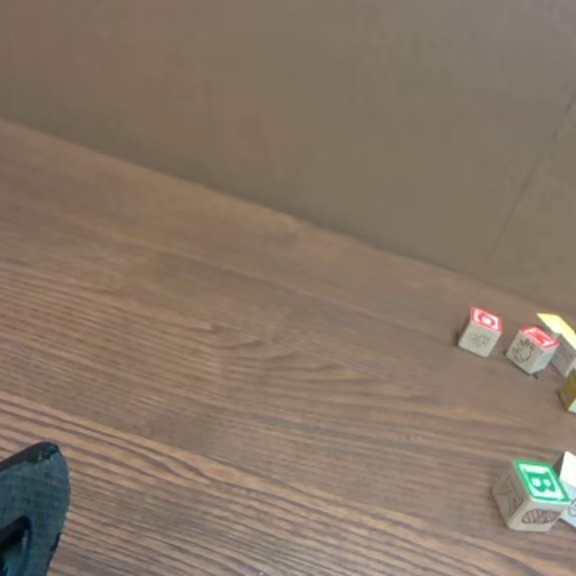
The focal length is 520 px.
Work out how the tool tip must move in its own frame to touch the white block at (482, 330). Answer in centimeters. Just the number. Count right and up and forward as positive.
13.5, -16.9, 33.7
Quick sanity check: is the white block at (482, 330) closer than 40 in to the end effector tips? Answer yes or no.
Yes.
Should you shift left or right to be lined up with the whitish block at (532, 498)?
right
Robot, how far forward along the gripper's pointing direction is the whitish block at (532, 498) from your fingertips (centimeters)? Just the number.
15.0
